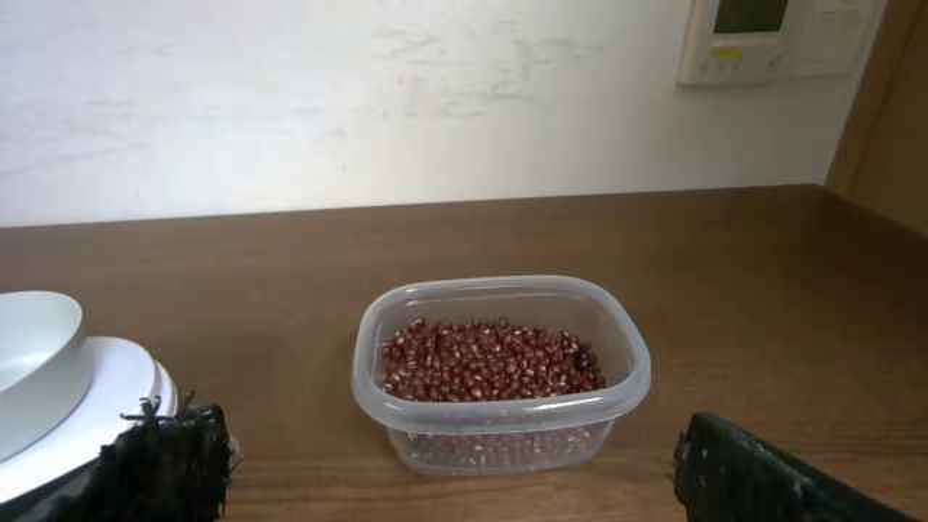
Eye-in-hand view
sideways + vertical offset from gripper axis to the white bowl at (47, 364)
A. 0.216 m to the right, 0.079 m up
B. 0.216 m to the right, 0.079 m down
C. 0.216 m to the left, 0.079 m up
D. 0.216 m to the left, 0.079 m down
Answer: D.
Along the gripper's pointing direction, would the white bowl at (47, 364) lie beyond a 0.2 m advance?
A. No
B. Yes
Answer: A.
